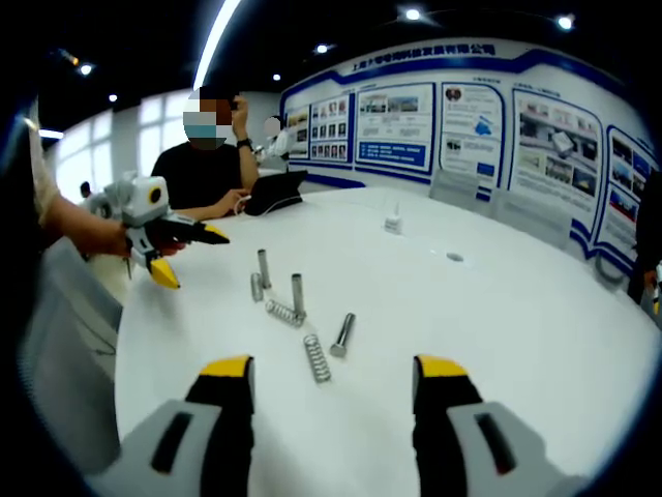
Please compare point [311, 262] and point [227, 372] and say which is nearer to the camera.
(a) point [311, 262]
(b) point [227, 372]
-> b
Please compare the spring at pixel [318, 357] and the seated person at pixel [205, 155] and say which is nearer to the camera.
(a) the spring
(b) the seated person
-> a
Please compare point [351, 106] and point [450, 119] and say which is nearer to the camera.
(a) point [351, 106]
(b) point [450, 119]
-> b
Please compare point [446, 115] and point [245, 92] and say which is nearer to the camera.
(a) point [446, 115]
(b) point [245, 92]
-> a
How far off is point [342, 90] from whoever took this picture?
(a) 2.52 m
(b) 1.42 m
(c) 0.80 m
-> a
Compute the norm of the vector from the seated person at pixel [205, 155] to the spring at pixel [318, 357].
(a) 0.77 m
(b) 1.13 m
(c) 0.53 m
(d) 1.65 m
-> a
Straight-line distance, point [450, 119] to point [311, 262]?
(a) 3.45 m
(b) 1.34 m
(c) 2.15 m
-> c
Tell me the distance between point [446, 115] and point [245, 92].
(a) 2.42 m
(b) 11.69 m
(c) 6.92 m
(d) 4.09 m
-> d
